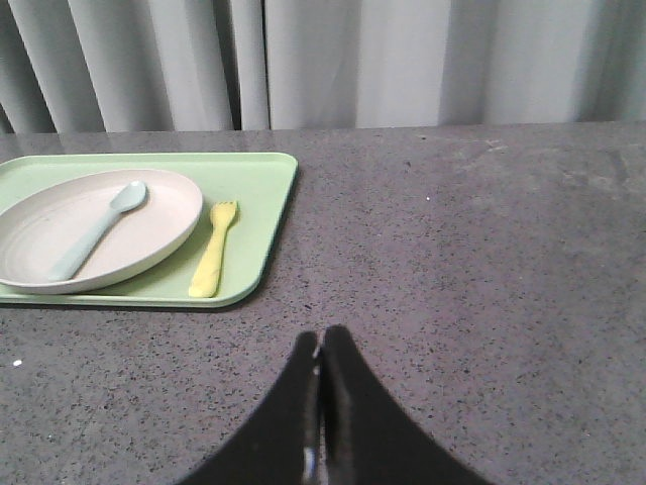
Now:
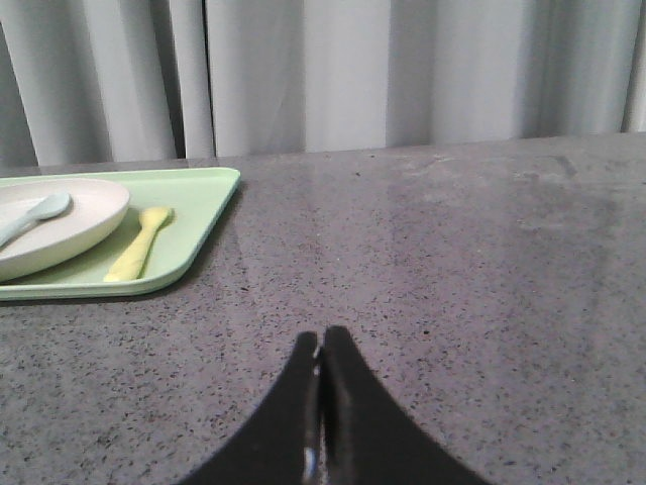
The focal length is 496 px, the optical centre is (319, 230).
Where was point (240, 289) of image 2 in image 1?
[304, 306]
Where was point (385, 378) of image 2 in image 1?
[429, 417]
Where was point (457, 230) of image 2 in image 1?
[502, 249]
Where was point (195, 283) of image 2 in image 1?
[264, 296]
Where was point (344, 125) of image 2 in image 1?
[397, 102]
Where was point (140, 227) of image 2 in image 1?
[212, 227]
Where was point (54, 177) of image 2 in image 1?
[126, 157]
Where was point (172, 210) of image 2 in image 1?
[237, 204]
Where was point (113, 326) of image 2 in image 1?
[201, 340]
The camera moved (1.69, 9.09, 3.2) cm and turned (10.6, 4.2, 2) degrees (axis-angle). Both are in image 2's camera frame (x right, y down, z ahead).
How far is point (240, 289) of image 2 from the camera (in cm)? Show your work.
Match in image 1: (304, 306)
Lens distortion: small
Corrected for the turn = (304, 306) rotated by (-10.6, -4.2, -2) degrees = (270, 406)
Disparity in y = 406 - 289 = 117 px
Pixels from centre = 406 - 230 = 176 px
Depth = (focal length * move down - pixels from centre * move ahead) / disparity = (496 * 9.09 - 176 * 3.2) / 117 = (4508.64 - 563.2) / 117 = 3945.44 / 117 = 33.7 cm
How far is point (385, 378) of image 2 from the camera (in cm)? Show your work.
Match in image 1: (429, 417)
Lens distortion: small
Corrected for the turn = (429, 417) rotated by (-10.6, -4.2, -2) degrees = (408, 523)
Disparity in y = 523 - 378 = 145 px
Pixels from centre = 523 - 230 = 293 px
Depth = (focal length * move down - pixels from centre * move ahead) / disparity = (496 * 9.09 - 293 * 3.2) / 145 = (4508.64 - 937.6) / 145 = 3571.04 / 145 = 24.6 cm
